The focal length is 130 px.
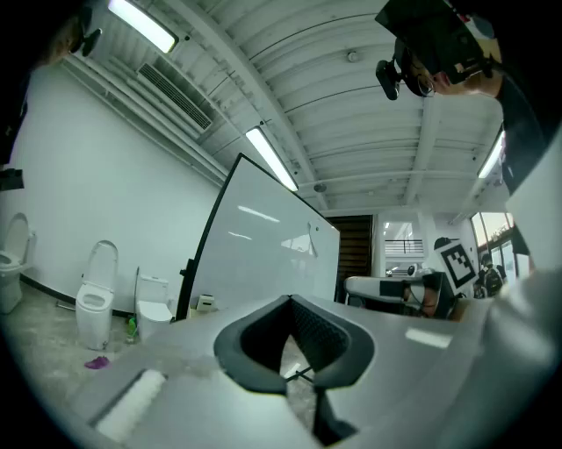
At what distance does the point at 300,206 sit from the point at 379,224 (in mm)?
2255

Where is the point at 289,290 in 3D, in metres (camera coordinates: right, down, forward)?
(0.034, 0.385, 0.749)

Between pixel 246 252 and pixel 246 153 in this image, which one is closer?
pixel 246 252

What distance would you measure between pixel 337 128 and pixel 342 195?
140.9 cm

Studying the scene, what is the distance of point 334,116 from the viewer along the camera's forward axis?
3.968ft

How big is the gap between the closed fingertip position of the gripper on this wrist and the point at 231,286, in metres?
0.520

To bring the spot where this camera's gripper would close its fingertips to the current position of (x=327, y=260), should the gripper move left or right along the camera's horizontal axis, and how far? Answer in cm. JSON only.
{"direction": "right", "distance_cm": 36.1}

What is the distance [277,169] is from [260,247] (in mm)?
1437

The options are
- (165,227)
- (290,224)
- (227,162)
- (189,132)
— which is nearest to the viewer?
(290,224)

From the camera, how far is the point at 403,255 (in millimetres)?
4299

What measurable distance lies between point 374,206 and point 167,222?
11.748ft

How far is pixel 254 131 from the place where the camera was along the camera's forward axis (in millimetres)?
1263

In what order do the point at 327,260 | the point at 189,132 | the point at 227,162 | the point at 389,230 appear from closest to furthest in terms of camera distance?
the point at 327,260
the point at 189,132
the point at 227,162
the point at 389,230

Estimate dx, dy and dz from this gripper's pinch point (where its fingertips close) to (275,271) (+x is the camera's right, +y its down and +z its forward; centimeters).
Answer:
(-5.3, 19.0, 58.8)

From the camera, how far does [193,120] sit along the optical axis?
1.213 metres

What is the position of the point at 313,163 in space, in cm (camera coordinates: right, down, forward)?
(45.9, -98.9, 192.9)

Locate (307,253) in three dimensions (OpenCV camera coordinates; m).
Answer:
(0.169, 0.185, 0.909)

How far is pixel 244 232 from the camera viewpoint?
1.988 feet

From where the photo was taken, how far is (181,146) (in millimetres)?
1478

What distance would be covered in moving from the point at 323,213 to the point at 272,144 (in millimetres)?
1651

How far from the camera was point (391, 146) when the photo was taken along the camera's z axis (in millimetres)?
1314

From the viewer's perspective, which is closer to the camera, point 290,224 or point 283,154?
point 290,224

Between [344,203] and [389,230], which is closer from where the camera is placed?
[344,203]

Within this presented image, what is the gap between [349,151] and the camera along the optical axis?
5.213 feet

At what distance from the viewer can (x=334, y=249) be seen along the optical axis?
46.79 inches

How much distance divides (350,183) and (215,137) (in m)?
2.392

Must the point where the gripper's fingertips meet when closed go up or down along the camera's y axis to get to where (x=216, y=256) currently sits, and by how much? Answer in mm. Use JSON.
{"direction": "down", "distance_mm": 69}
